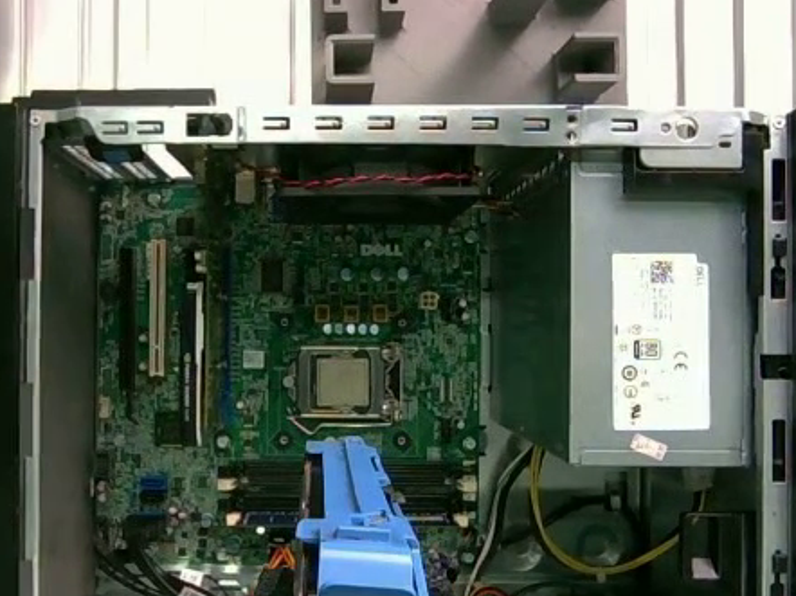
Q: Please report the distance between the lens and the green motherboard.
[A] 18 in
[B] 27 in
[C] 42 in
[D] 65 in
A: [A]
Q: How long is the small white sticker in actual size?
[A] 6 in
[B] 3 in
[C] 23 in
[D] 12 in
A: [B]
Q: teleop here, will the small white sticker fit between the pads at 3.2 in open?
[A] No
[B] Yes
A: [B]
